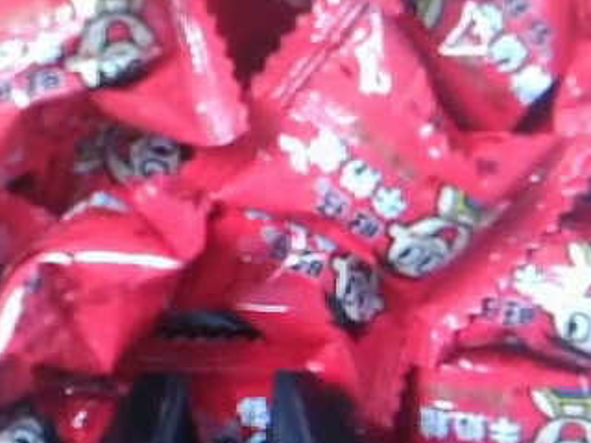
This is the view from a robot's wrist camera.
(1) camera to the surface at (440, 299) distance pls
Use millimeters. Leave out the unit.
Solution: 129
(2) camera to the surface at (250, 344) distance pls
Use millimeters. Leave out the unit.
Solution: 113
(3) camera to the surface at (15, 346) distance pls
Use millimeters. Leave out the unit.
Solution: 102
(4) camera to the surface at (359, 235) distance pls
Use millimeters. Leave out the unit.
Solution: 114
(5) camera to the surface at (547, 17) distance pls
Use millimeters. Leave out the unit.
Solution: 120
